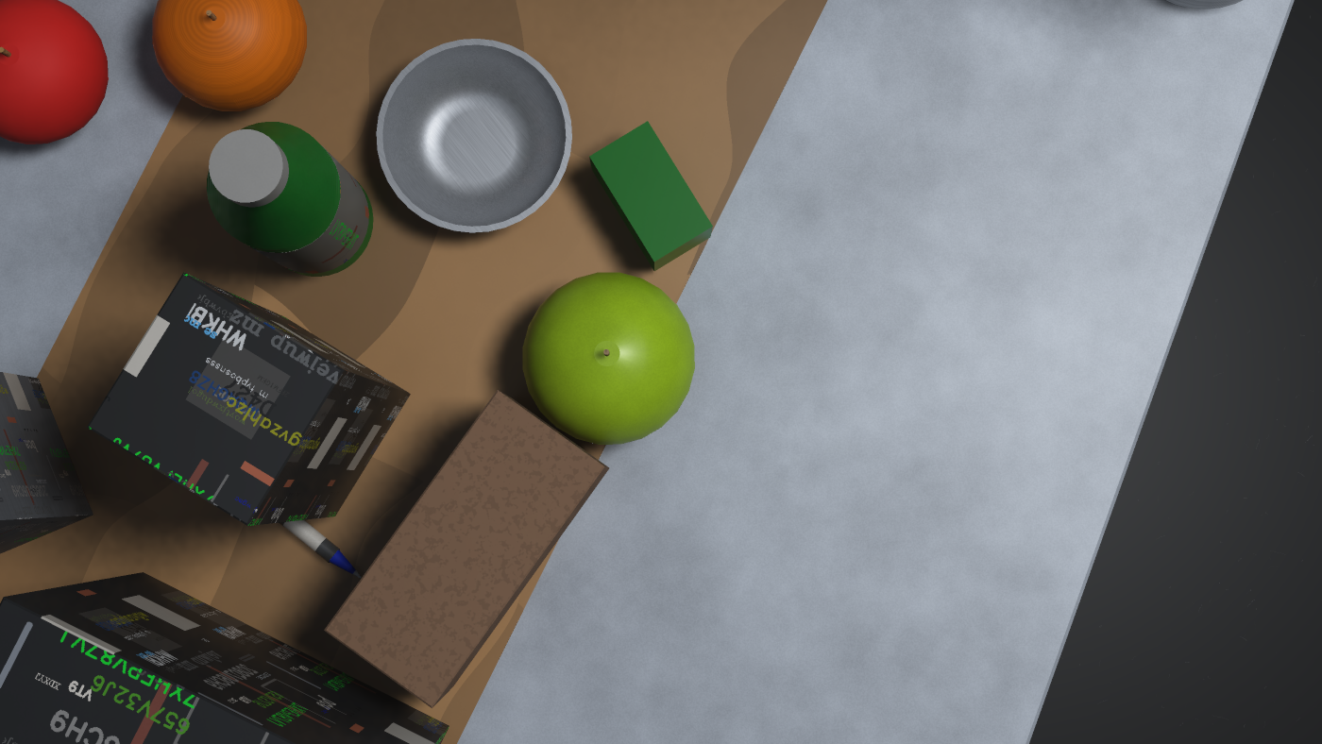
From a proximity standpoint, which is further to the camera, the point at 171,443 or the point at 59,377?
the point at 59,377

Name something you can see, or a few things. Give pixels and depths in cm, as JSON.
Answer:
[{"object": "box", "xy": [466, 549], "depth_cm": 84.7}]

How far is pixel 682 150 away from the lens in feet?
3.11

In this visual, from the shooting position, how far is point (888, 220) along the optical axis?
3.109 feet

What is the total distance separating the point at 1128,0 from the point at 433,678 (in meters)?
0.47

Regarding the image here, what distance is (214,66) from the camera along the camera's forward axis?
0.89m

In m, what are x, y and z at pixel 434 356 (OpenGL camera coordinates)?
(-0.110, 0.008, -0.942)

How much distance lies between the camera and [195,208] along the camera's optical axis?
94.6 centimetres

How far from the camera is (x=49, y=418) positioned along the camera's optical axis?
0.93 meters

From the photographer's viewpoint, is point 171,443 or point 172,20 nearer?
point 171,443

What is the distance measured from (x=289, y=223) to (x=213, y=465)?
128 mm

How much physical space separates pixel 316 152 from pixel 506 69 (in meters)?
0.14

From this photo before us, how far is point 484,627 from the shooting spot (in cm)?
84.5

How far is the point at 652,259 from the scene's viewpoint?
2.979 ft

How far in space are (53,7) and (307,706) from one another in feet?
1.15

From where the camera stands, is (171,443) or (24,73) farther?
(24,73)

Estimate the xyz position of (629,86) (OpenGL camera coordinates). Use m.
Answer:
(-0.016, 0.141, -0.950)

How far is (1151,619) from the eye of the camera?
1662 mm
